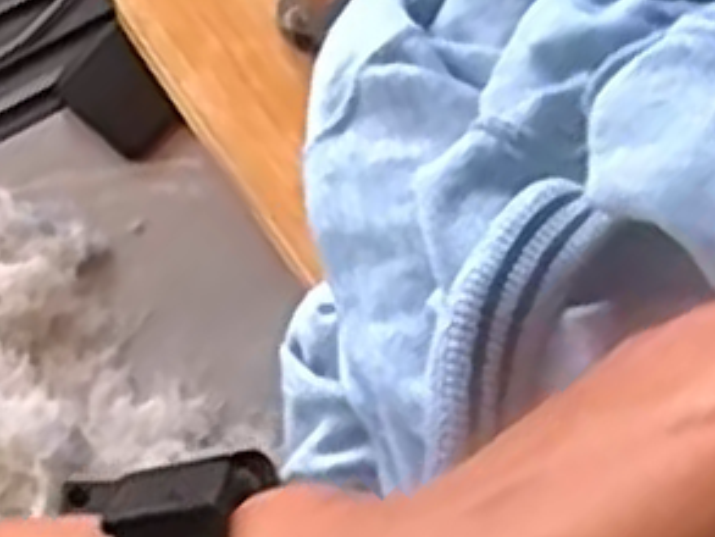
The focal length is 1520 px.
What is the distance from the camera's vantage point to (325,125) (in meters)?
0.397

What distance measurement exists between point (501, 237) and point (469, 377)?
3.1cm

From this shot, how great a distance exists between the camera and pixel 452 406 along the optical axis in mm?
313

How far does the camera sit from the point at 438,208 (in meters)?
0.337

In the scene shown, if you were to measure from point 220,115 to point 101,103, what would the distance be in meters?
0.559

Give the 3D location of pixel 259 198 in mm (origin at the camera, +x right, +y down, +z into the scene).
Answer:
(-27, -19, 423)

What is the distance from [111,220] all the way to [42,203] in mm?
43

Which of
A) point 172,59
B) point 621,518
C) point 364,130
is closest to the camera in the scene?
point 621,518

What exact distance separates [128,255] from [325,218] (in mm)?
580

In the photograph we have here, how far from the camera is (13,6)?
986mm

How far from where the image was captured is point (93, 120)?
971mm

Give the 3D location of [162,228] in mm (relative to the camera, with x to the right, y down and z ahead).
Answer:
(-123, -25, 958)

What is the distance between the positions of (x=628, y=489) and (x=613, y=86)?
0.092 metres

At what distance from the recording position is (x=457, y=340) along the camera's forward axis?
314 mm

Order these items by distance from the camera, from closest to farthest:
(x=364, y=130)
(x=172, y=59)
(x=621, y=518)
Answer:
(x=621, y=518), (x=364, y=130), (x=172, y=59)

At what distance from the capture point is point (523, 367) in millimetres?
316

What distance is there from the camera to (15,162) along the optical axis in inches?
38.03

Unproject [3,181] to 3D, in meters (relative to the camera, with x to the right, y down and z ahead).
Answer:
(-0.226, -0.055, 0.965)

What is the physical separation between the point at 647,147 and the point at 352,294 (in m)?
0.100

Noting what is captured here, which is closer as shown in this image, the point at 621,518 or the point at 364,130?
the point at 621,518

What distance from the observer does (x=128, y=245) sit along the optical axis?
0.947 metres
